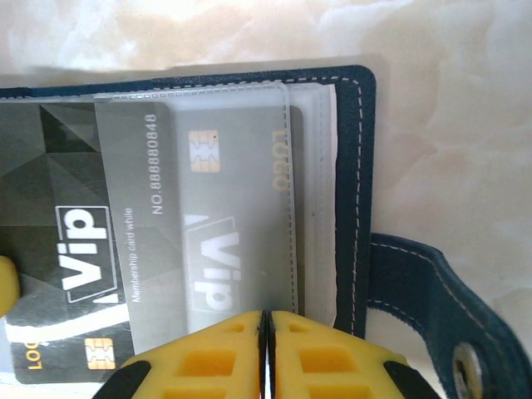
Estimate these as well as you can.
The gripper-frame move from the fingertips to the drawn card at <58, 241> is 6.1 cm to the left, 2.1 cm up and 1.2 cm forward.
